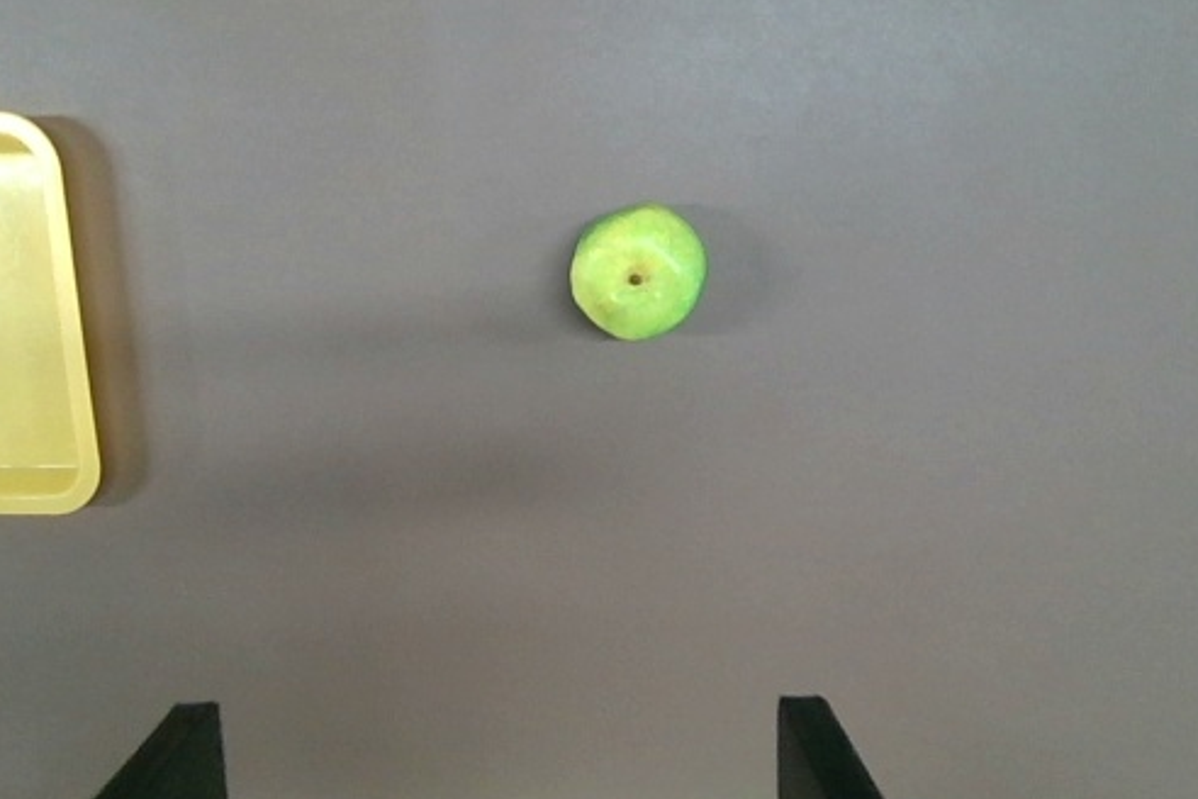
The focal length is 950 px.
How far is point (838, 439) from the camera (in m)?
0.601
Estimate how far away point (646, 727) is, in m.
0.660
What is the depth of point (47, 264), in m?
0.619
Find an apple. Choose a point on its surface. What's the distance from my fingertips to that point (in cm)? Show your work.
Where the fingertips would meet: pixel (501, 717), depth ≈ 16.4 cm
Apple: pixel (641, 266), depth ≈ 52.0 cm
Ahead = object depth − fingertip depth = 52.0 − 16.4 = 35.6 cm
Right of the fingertips ≈ 5.4 cm
Down from the fingertips ≈ -11.9 cm
Total distance = √(ahead² + right² + down²) = √(35.6² + 5.4² + (-11.9)²) = 37.9 cm
